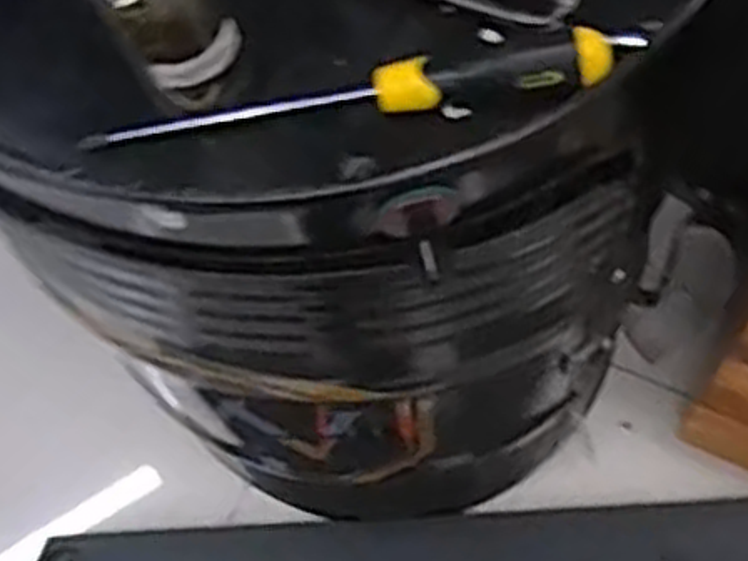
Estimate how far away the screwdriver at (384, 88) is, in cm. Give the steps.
Edges: (82, 145), (647, 46)
Real span parallel to the image plane ≈ 27.8 cm
Span in the image = sqrt((647 - 82)^2 + (145 - 46)^2) = 574 px
Focal length ≈ 1120 px
Depth = focal length * real span / span in the image = 1120 * 27.8 / 574 = 54.2 cm
